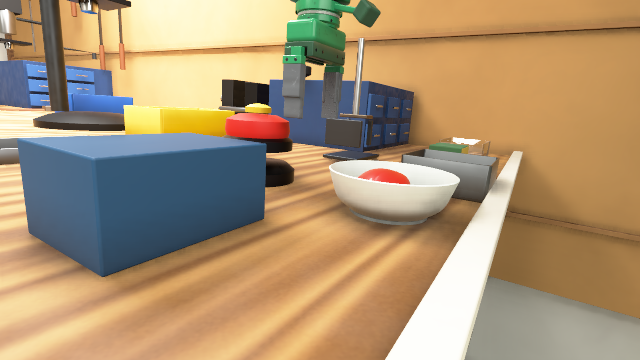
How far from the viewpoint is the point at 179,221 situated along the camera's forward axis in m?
0.262

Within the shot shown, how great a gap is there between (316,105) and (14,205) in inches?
31.16

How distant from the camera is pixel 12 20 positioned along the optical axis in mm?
2287

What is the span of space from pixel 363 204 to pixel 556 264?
1.102 metres

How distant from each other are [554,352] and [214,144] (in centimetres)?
150.9

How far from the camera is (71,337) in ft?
0.542

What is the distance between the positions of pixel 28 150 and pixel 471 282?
32.9 cm

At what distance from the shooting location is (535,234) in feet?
3.737

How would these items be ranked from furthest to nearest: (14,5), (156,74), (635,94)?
1. (14,5)
2. (156,74)
3. (635,94)

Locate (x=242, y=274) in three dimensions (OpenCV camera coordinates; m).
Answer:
(-0.055, 0.067, 0.236)

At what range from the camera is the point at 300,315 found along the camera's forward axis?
0.637 feet

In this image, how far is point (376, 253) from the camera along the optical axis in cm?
28.6

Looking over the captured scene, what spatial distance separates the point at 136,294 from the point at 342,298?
0.127 m

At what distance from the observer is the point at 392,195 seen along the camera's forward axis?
331 mm

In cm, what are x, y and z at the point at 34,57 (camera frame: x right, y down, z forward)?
(-253.6, -108.8, 297.3)

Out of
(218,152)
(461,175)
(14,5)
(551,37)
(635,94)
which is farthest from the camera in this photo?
(14,5)

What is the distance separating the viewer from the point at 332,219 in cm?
36.6

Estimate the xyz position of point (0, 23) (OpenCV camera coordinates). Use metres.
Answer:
(-2.151, -1.054, 2.254)

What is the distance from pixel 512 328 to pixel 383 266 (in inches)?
53.59

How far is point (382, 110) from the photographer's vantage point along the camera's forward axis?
1.017m

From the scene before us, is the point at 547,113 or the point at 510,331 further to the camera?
the point at 510,331

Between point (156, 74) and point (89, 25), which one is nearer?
point (156, 74)

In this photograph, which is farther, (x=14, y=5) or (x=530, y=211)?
(x=14, y=5)
